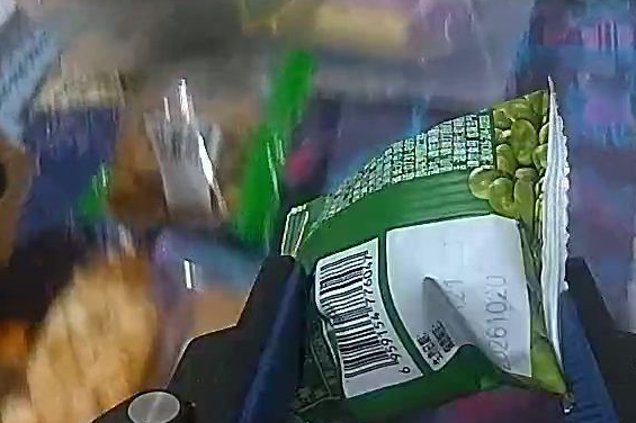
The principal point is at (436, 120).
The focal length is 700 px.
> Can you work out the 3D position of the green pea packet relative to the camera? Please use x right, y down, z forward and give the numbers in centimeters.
(0.3, 2.1, 10.5)
